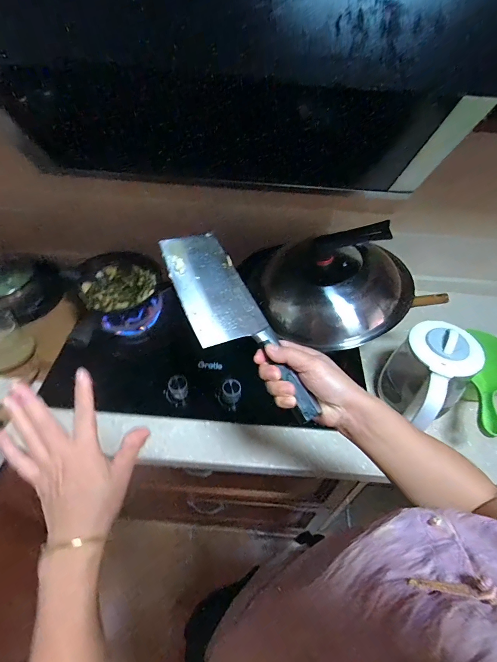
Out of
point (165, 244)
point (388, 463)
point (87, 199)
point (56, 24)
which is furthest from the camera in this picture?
point (87, 199)

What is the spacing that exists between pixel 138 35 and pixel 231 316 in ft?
2.34

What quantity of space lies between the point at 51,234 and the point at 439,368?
96.9 centimetres

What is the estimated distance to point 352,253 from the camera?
0.73 metres

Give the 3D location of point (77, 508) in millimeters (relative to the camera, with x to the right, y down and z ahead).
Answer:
(-167, 174, 326)

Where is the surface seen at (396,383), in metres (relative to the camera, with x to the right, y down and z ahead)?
(0.321, 0.115, 0.727)

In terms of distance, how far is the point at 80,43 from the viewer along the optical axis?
2.311 feet

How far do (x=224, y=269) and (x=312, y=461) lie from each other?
0.46 metres

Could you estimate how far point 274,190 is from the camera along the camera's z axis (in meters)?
0.89

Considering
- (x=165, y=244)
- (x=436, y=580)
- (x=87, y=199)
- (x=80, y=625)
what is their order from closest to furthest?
(x=436, y=580) → (x=80, y=625) → (x=165, y=244) → (x=87, y=199)

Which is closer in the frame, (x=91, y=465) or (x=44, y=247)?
(x=91, y=465)

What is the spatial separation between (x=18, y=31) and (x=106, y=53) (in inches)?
6.38

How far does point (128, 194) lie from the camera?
0.90 meters

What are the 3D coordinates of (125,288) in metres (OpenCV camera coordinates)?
(-0.317, -0.109, 0.858)

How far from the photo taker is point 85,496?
33.1 centimetres

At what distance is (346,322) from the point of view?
2.416ft

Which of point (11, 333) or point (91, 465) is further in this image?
point (11, 333)

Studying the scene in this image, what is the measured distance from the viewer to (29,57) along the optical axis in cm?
69.7

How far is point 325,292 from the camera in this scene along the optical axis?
72.9cm

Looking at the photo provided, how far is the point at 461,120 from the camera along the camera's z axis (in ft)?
1.75

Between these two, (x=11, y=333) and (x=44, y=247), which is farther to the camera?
(x=44, y=247)

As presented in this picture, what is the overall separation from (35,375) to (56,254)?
12.49 inches

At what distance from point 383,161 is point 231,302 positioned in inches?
20.42
